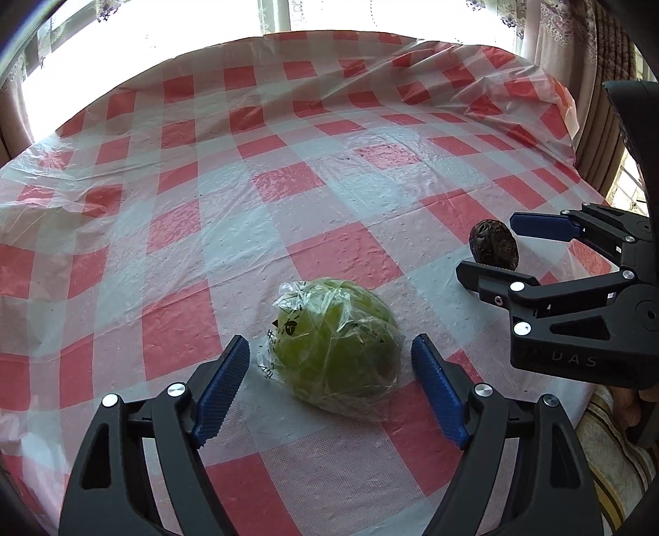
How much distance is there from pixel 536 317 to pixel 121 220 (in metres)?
0.359

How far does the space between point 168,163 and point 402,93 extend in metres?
0.452

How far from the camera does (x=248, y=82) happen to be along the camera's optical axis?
0.340m

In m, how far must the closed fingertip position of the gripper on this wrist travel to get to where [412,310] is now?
0.048

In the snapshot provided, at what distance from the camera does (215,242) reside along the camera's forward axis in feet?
0.580

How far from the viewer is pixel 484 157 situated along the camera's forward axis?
26.0cm

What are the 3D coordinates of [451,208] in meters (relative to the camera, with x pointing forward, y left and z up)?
(0.189, -0.100, 0.054)

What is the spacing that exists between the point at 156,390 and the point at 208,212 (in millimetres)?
154

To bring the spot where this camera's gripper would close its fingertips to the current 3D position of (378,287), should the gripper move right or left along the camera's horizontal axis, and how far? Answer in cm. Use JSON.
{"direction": "right", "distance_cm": 2.8}

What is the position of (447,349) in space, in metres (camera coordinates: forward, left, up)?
(0.120, -0.061, -0.040)

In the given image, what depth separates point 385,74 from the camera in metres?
0.390

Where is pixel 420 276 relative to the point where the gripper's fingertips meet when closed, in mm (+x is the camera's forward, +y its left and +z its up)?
(19, -55, 33)

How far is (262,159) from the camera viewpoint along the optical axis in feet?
0.847

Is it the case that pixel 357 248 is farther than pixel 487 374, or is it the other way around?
pixel 357 248

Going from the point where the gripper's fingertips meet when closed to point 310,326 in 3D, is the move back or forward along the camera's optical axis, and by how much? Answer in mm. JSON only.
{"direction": "back", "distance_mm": 37}

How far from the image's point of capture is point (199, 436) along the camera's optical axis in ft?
0.183

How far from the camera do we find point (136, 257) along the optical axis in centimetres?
17.4

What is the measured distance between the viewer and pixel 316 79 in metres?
0.370

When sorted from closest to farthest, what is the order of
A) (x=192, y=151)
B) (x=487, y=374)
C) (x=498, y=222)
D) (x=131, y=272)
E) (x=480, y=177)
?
(x=487, y=374), (x=498, y=222), (x=131, y=272), (x=480, y=177), (x=192, y=151)

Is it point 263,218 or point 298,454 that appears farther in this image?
point 263,218

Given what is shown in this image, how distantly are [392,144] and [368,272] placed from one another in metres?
0.201

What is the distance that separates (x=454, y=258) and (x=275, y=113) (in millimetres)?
369

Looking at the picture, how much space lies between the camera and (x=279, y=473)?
86 mm

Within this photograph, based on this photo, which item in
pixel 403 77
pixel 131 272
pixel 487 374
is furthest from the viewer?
pixel 403 77

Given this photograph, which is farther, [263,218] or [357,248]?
[263,218]

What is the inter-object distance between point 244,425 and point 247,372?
28 mm

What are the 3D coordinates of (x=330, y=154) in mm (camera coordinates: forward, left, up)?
(254, 1, 128)
